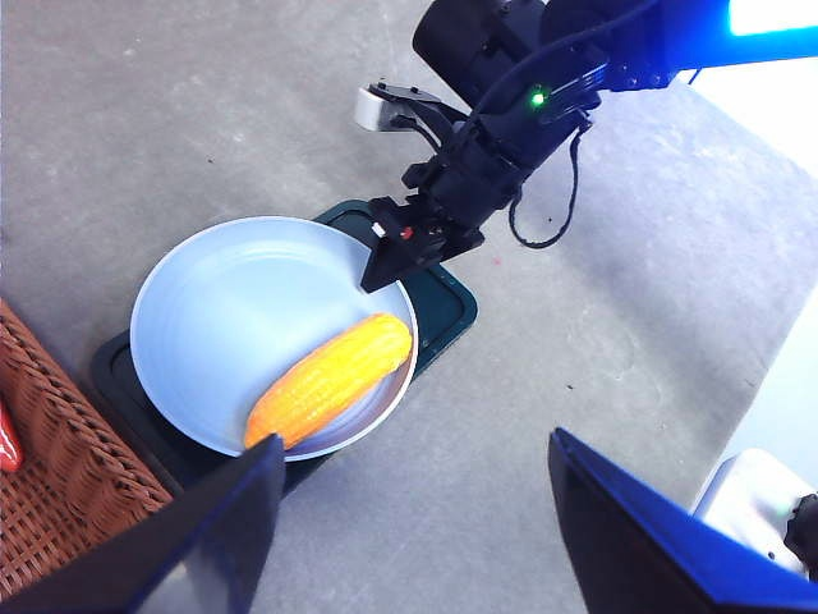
Operator: How long is the corn physically, in inches?
Robot: 5.4in
Operator: Jaw opening for the corn, in inches?
Robot: 1.8in
Operator: Estimate the camera's range to the corn. Measure in inches.
Robot: 15.6in
Operator: Between the plate seen at (217, 320) and the corn seen at (330, 380), what's the distance, in inches?
Robot: 4.5in
